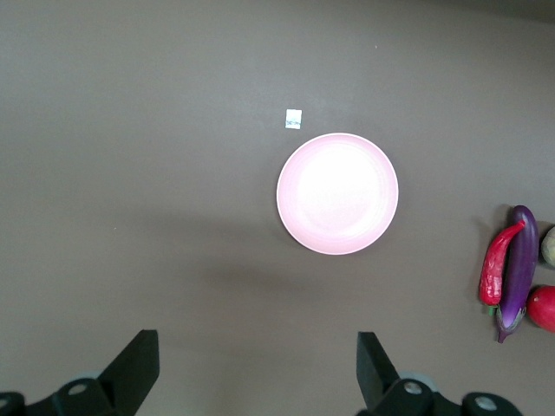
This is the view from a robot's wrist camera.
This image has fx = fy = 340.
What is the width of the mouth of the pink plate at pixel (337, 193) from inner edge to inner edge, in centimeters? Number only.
18
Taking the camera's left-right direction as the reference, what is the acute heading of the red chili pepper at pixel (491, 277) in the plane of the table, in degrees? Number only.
79
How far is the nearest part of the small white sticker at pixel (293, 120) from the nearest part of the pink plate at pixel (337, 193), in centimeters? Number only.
3
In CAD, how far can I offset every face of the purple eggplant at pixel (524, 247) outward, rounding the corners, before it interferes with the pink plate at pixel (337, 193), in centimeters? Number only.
20
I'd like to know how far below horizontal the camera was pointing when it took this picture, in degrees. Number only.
82
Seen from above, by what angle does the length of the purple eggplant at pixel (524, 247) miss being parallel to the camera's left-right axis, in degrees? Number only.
88
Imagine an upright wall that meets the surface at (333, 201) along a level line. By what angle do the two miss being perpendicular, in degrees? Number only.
1
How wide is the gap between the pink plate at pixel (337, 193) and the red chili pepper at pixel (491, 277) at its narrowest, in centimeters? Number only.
18
